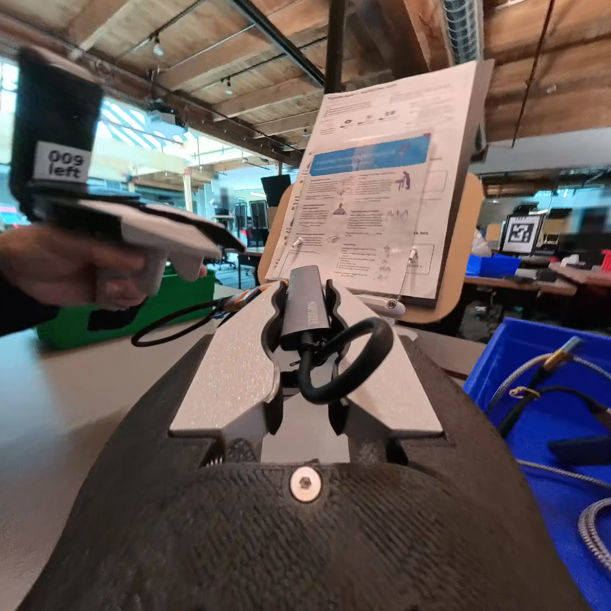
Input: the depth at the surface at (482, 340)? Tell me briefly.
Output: The camera sees the surface at (482, 340) at a depth of 232.2 centimetres.
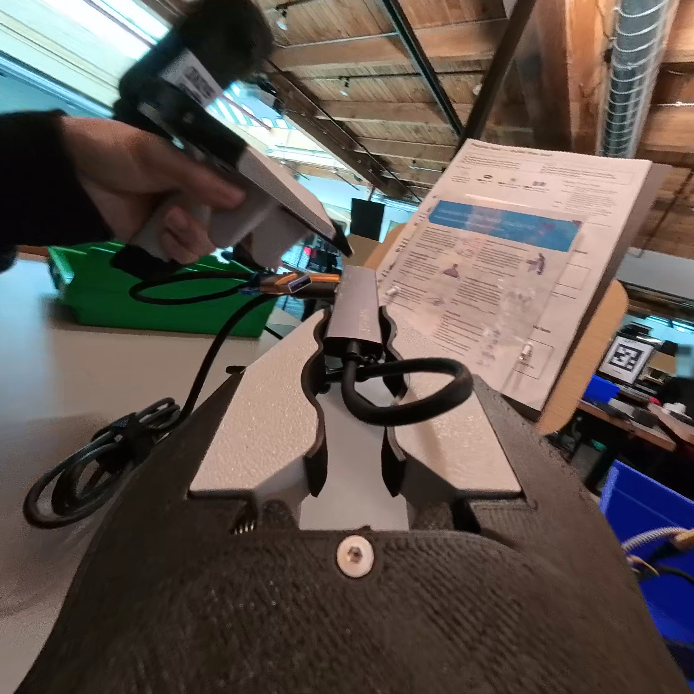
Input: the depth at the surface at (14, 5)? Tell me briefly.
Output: The camera sees the surface at (14, 5) at a depth of 385.9 centimetres.
